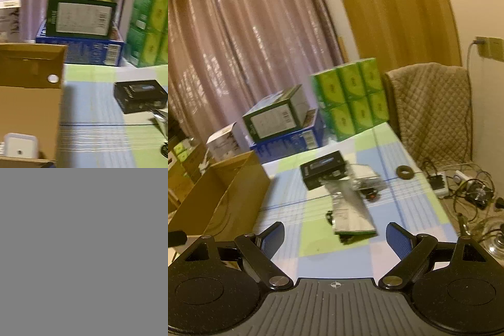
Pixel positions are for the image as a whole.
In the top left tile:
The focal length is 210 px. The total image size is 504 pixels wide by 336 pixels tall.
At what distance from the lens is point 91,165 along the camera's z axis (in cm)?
38.8

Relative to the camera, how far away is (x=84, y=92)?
0.578 m

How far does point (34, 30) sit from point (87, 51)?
1.125 m

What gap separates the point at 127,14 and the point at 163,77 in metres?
1.014

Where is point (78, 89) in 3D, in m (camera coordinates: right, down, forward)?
(-0.015, 0.013, 0.589)

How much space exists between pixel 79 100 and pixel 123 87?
0.115 m

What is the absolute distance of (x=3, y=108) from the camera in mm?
495

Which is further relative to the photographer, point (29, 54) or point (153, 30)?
point (153, 30)

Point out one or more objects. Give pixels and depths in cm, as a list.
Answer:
- open cardboard box [5, 104]: 50.8 cm
- checked table [108, 138]: 44.9 cm
- small black box [140, 95]: 51.7 cm

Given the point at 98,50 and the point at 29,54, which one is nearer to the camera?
the point at 29,54

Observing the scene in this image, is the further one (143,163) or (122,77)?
(122,77)

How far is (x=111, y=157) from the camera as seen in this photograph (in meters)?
0.406

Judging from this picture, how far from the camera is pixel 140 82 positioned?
0.566 m

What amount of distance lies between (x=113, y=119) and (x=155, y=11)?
14.62 inches

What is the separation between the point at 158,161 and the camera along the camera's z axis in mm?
402

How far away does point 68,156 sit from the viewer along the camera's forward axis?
0.403 m

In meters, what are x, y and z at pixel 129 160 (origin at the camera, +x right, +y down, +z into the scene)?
(0.089, 0.152, 0.400)

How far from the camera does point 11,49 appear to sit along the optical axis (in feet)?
1.665
